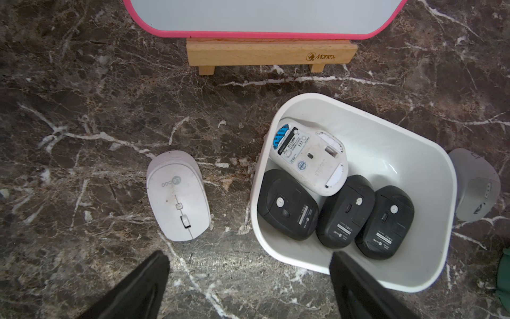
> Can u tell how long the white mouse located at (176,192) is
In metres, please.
0.097 m.
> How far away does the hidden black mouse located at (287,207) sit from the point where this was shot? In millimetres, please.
207 mm.
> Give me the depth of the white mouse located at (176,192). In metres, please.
0.190 m.
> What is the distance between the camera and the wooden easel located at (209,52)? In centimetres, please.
17.5 cm.
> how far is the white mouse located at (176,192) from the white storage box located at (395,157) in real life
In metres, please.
0.304 m.
